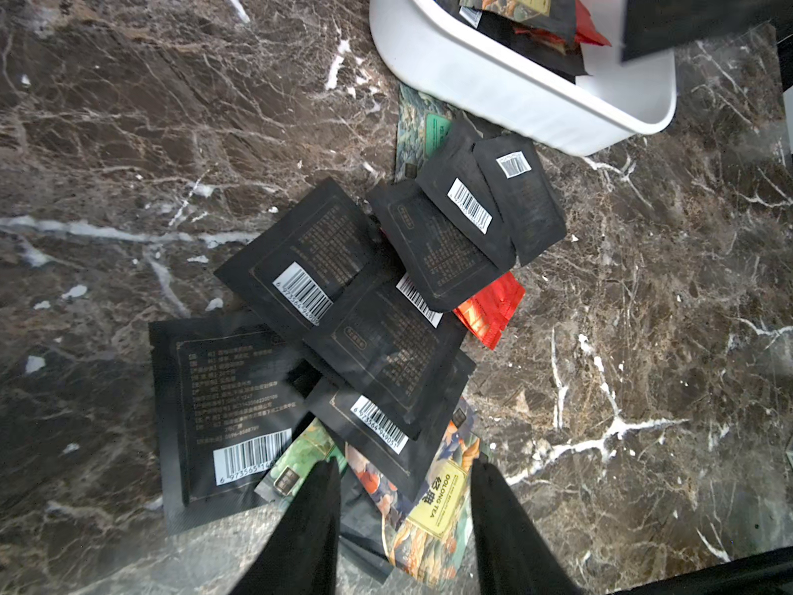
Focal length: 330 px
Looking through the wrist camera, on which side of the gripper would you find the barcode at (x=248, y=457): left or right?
Left.
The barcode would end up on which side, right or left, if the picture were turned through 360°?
Left.
